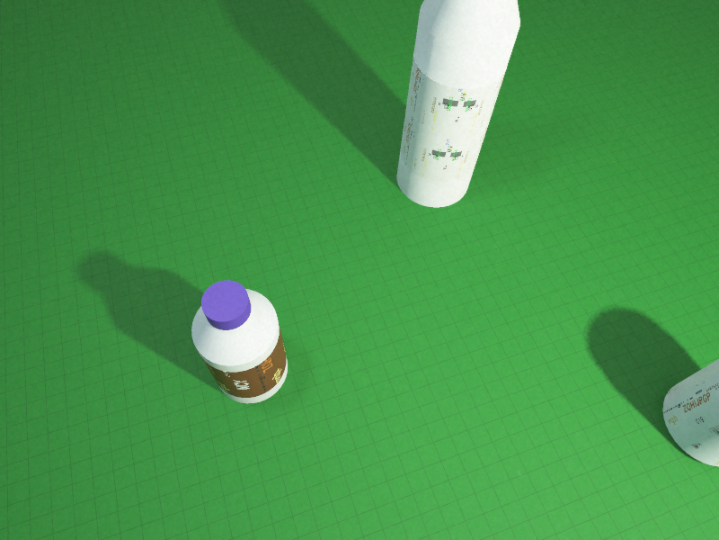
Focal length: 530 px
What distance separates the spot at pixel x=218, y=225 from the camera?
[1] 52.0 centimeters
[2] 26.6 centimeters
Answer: [1]
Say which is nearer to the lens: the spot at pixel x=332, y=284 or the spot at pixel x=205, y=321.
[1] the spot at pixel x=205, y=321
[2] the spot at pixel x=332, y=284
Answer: [1]
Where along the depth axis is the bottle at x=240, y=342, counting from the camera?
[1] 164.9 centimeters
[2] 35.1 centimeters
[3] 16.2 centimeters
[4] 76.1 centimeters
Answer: [2]
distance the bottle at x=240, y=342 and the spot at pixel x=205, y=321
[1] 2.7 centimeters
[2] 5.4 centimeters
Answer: [1]
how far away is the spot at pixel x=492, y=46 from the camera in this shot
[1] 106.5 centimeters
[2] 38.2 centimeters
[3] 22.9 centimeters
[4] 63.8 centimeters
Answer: [2]
